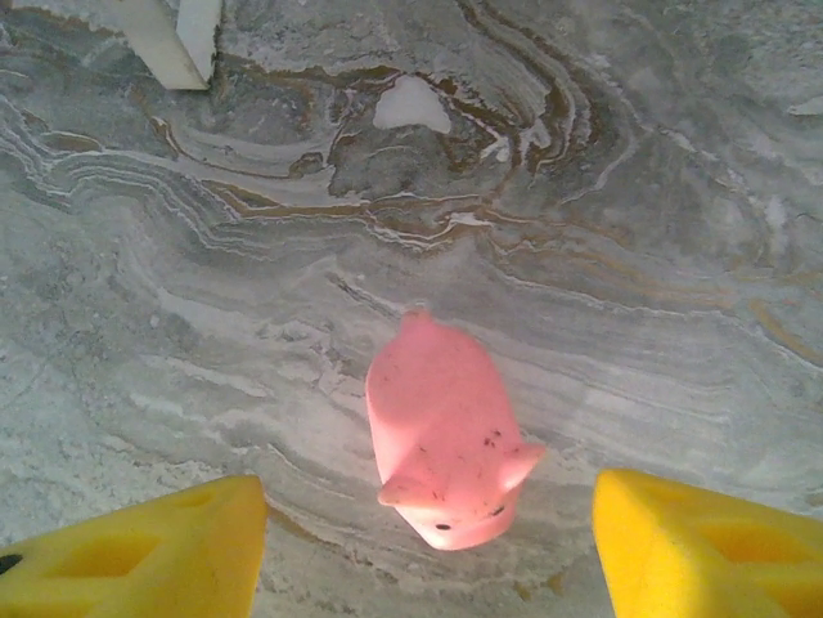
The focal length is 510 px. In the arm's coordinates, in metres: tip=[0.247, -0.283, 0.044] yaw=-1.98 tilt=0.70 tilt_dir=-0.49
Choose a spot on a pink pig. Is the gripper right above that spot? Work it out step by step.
Pink pig: pixel (444, 438)
Where the gripper would land: (424, 498)
Gap right in the picture ~ 0.004 m
Gap up in the picture ~ 0.011 m
Picture right, in the arm's axes = (cos(yaw), sin(yaw)) = (cos(-1.98), sin(-1.98)) = (-0.398, -0.917)
Picture up, in the arm's axes = (-sin(yaw), cos(yaw)) = (0.917, -0.398)
Move = gap right * picture right + gap up * picture up = 0.004 * (-0.398, -0.917) + 0.011 * (0.917, -0.398) = (0.008, -0.008) m
New position = tip + move = (0.247, -0.283) + (0.008, -0.008) = (0.255, -0.291) m
Length of the move = sqrt(0.008**2 + (-0.008)**2) = 0.011 m
Lined up (within 0.02 m)? 0.011 < 0.02, so yes
